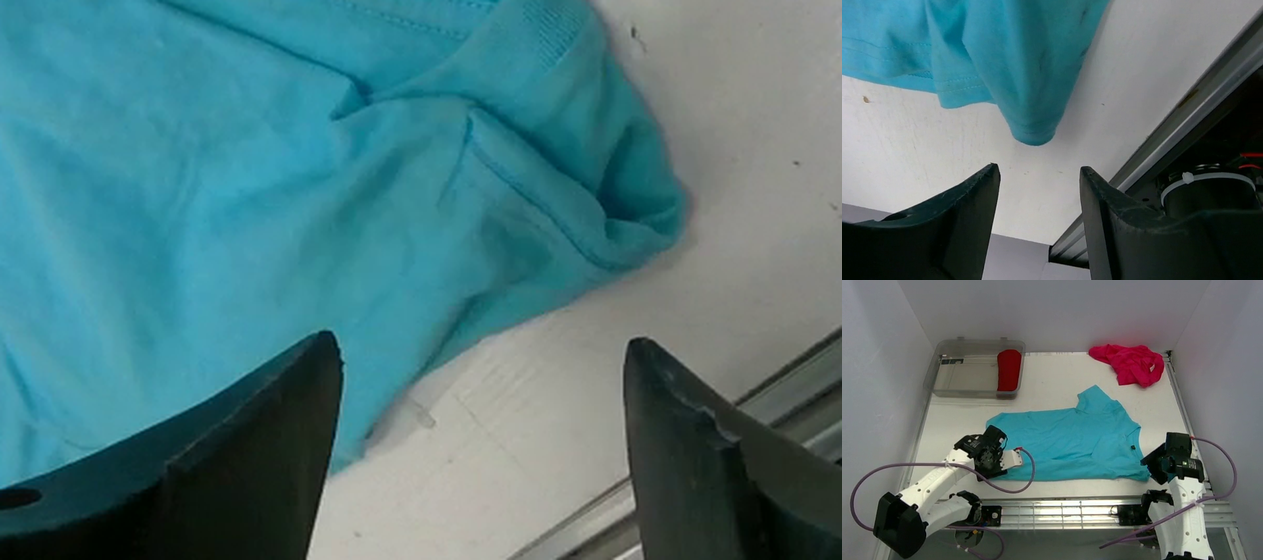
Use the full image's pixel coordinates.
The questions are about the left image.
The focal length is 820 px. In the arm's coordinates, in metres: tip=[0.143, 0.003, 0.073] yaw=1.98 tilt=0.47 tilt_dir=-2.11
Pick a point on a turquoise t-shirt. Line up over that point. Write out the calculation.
Turquoise t-shirt: pixel (163, 132)
Spot straight below the gripper: (545, 249)
Offset right in the image ≈ -0.109 m
Offset up in the image ≈ 0.012 m
Image right, in the arm's axes = (cos(yaw), sin(yaw)) = (cos(1.98), sin(1.98)) = (-0.398, 0.917)
Image up, in the arm's axes = (-sin(yaw), cos(yaw)) = (-0.917, -0.398)
Move = offset right × image right + offset up × image up = -0.109 × (-0.398, 0.917) + 0.012 × (-0.917, -0.398) = (0.032, -0.105) m
Goal = tip + move = (0.143, 0.003) + (0.032, -0.105) = (0.175, -0.102) m
Distance to move = √(0.032² + (-0.105)²) = 0.110 m
Lined up to begin with (within 0.02 m)? 0.110 ≥ 0.02, so no
